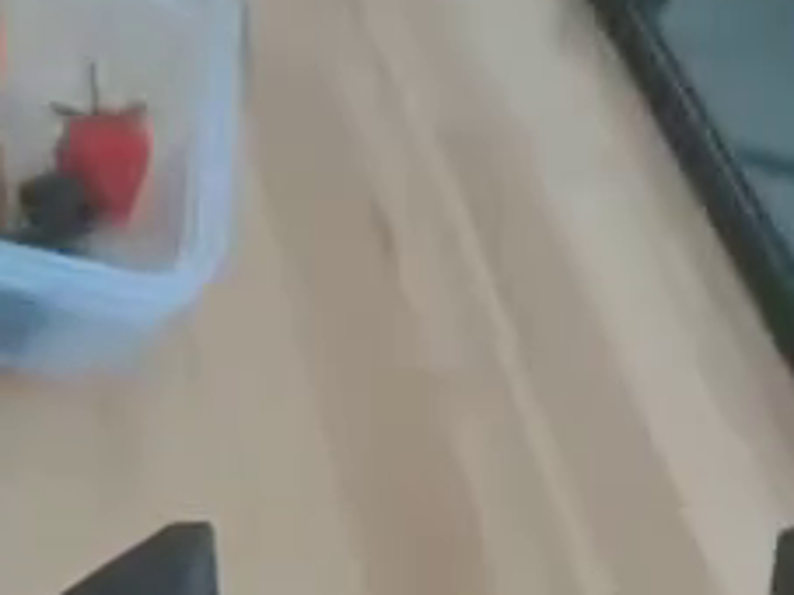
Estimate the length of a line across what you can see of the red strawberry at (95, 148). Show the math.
Real span ≈ 3.1 cm
Edges: (57, 148), (148, 148)
Span in pixels = 148 - 57 = 91 px
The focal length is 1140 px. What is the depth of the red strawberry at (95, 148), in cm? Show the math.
Distance = focal length * real span / span in pixels = 1140 * 3.1 / 91 = 38.8 cm
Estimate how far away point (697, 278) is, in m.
0.552
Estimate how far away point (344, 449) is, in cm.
39.3
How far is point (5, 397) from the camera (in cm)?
34.7
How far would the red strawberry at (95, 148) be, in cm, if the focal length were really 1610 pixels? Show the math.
Distance = focal length * real span / span in pixels = 1610 * 3.1 / 91 = 54.8 cm
